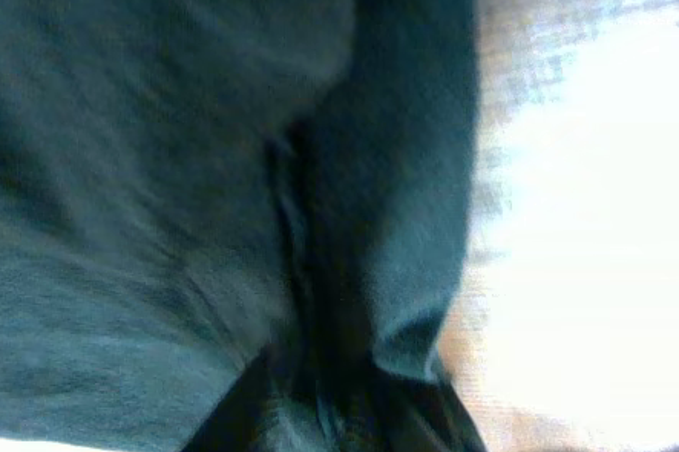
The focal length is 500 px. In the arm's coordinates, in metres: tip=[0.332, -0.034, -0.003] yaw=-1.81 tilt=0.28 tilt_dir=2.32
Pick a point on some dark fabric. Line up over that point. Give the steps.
Dark fabric: at (150, 111)
Spot straight below the gripper: (310, 383)
Gap right in the image ≈ -0.025 m
Gap up in the image ≈ 0.052 m
Image right, in the arm's axes = (cos(yaw), sin(yaw)) = (cos(-1.81), sin(-1.81)) = (-0.237, -0.972)
Image up, in the arm's axes = (-sin(yaw), cos(yaw)) = (0.972, -0.237)
Move = gap right × image right + gap up × image up = -0.025 × (-0.237, -0.972) + 0.052 × (0.972, -0.237) = (0.056, 0.012) m
Goal = tip + move = (0.332, -0.034) + (0.056, 0.012) = (0.388, -0.022) m
Distance to move = √(0.056² + 0.012²) = 0.057 m
Already lined up (within 0.02 m)? 0.057 ≥ 0.02, so no
